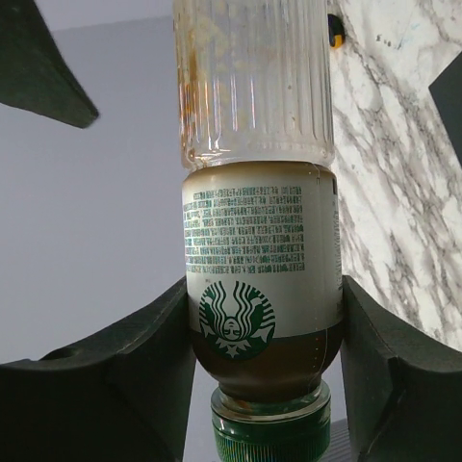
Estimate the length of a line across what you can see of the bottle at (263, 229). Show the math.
True size: about 4.7 cm
Edge pixels: (185, 233), (338, 226)
Size in pixels = sqrt((338 - 185)^2 + (233 - 226)^2) = 153 px
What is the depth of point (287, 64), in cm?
10.6
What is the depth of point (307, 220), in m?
0.11
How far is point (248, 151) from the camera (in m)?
0.10
